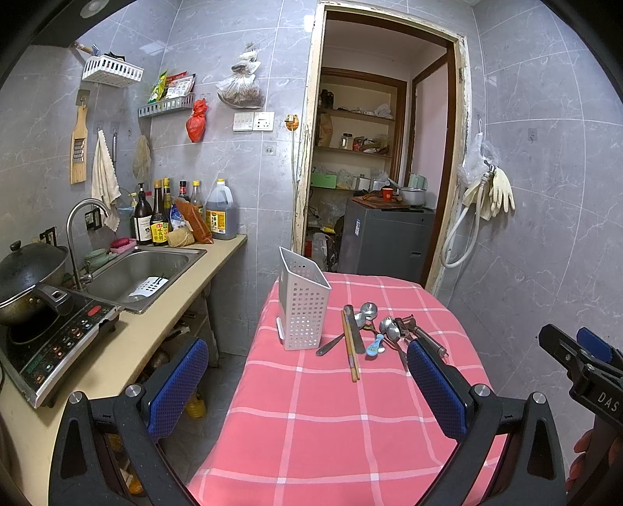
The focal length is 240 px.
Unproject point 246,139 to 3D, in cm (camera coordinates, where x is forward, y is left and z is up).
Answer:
(86.4, 25.4, 54.6)

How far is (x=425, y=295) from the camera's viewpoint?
0.626 m

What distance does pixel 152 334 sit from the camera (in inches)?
15.82

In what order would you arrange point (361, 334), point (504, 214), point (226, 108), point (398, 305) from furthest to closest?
point (226, 108), point (504, 214), point (398, 305), point (361, 334)

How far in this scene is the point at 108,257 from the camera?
64.9cm

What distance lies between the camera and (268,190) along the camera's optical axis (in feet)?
3.145

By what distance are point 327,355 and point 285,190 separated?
0.734 meters

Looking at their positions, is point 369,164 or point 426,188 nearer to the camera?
point 426,188

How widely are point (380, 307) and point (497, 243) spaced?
2.181 feet

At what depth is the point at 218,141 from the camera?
2.838 feet

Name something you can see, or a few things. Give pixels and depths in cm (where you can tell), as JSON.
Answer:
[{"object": "white perforated utensil holder", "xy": [302, 308], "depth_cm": 40.1}, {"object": "sink", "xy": [144, 273], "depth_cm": 79.5}, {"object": "wok", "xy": [27, 280]}, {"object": "tabletop", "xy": [312, 428], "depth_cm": 27.1}, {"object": "metal peeler", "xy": [423, 335]}, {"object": "small blue spoon", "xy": [375, 346], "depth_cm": 43.0}]

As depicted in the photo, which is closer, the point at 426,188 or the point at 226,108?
the point at 226,108

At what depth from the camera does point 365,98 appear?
1824mm

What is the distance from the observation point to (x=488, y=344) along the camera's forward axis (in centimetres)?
75.1

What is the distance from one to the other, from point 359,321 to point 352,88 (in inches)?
89.83

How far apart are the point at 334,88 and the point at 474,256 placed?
1964 mm

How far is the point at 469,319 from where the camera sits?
0.927 metres

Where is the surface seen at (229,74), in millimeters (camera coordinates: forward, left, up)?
(733, 339, 847)
